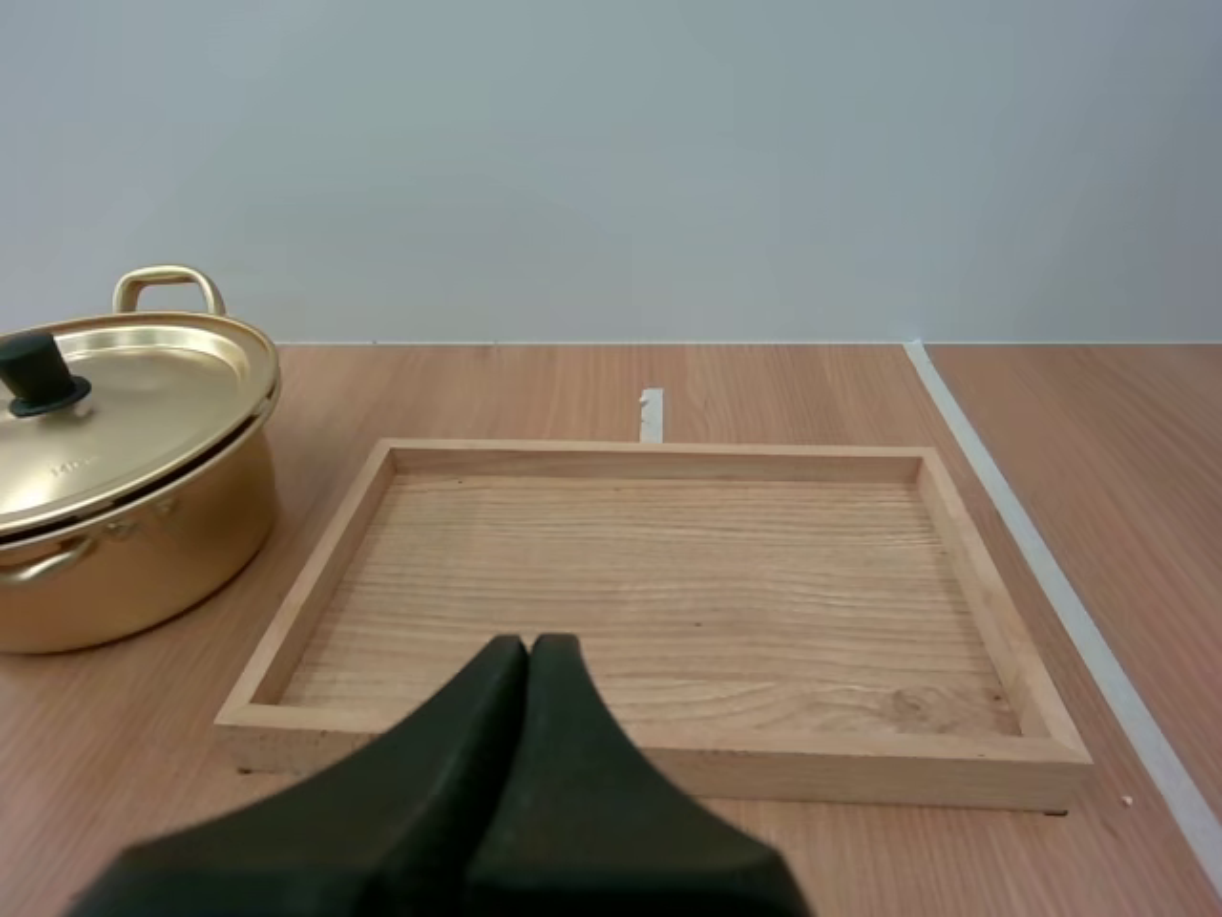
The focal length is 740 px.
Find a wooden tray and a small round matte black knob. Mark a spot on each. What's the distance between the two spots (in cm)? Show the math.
Wooden tray: at (795, 619), depth ≈ 27.5 cm
Small round matte black knob: at (35, 373), depth ≈ 27.5 cm
Offset across the image ≈ 29.9 cm
Depth offset = 27.5 - 27.5 = 0.0 cm
Straight-line distance = √(offset across the image² + depth offset²) = √(29.9² + 0.0²) = 29.9 cm
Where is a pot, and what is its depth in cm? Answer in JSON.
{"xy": [138, 486], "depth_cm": 24.8}
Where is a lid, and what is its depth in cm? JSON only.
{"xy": [121, 396], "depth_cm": 29.1}
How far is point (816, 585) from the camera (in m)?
0.289
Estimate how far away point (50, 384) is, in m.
0.281
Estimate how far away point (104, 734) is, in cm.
25.3
